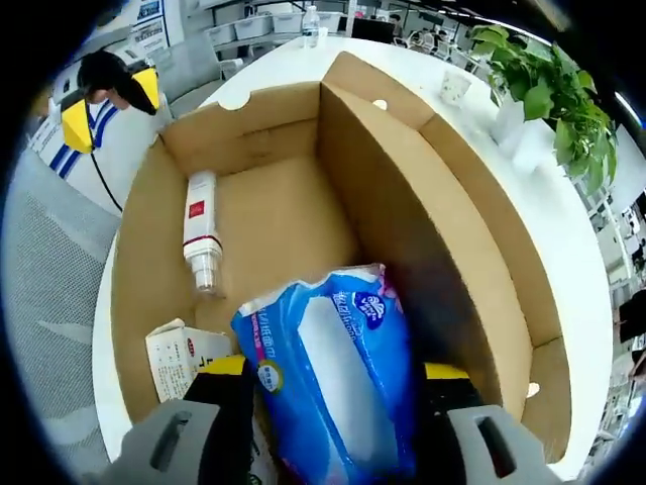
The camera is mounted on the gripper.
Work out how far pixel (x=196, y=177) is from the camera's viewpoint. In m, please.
0.160 m.

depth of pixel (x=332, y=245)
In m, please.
Estimated at 0.171 m.

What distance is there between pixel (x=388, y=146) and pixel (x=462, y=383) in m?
Around 0.127 m, point to point.

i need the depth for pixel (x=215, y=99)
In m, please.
About 0.284 m.

